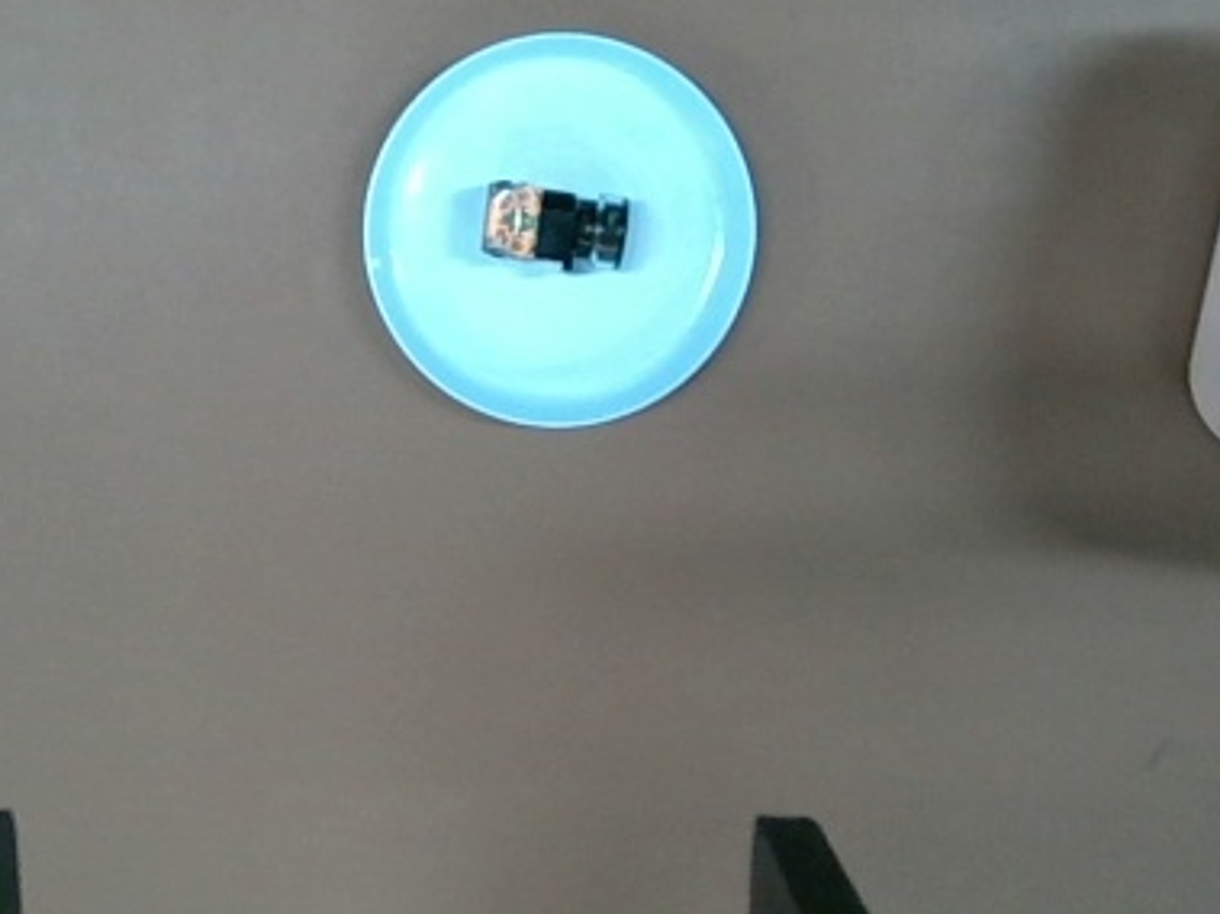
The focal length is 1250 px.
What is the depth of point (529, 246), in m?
0.57
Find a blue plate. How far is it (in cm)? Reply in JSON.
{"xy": [564, 111], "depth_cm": 59.7}
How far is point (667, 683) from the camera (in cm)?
64.3
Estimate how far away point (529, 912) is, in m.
0.66
